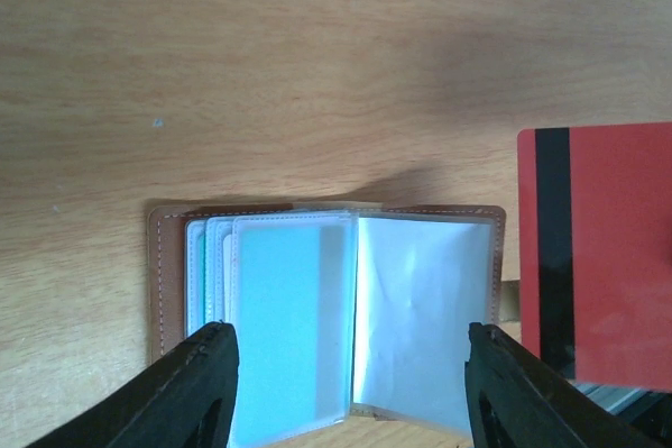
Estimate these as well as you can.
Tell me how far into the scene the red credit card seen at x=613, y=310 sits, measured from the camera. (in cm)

14.1

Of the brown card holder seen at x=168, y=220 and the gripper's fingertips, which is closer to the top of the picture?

the brown card holder seen at x=168, y=220

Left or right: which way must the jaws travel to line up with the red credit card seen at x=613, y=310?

right

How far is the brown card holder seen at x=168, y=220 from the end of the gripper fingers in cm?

10.0

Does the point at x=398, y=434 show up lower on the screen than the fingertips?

yes

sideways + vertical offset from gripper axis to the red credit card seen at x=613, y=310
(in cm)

8.4 to the right / 2.4 down

